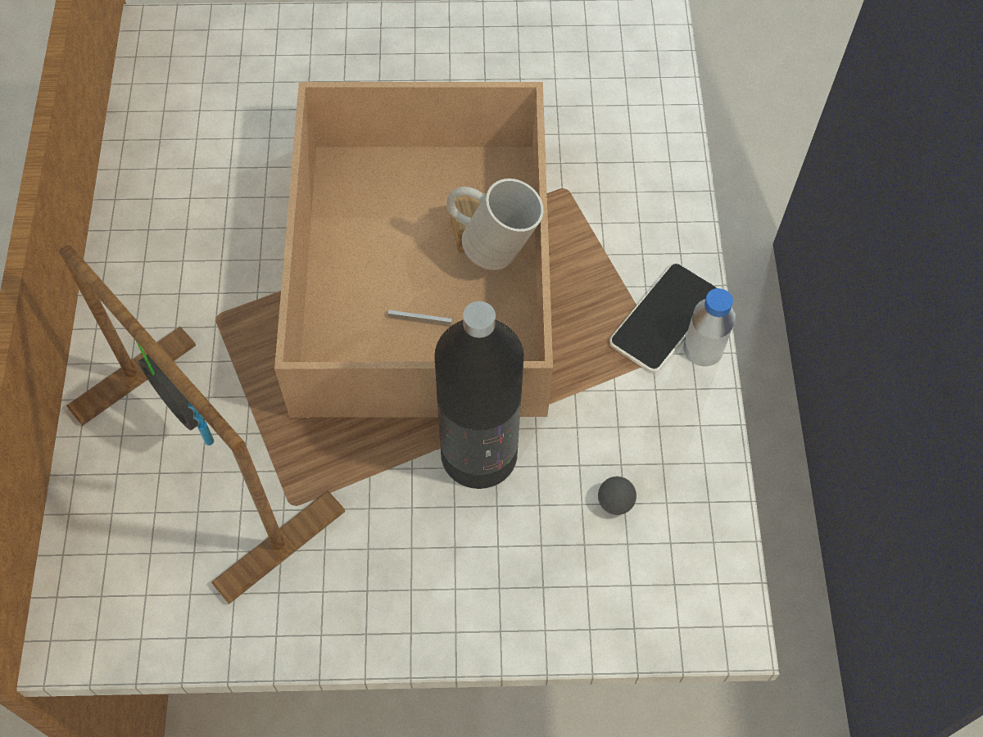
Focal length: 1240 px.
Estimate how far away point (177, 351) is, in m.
1.47
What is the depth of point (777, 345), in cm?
223.5
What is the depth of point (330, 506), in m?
1.38
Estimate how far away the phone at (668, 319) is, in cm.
150.6
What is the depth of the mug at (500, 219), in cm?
147.3
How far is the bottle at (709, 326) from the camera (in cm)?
138.8
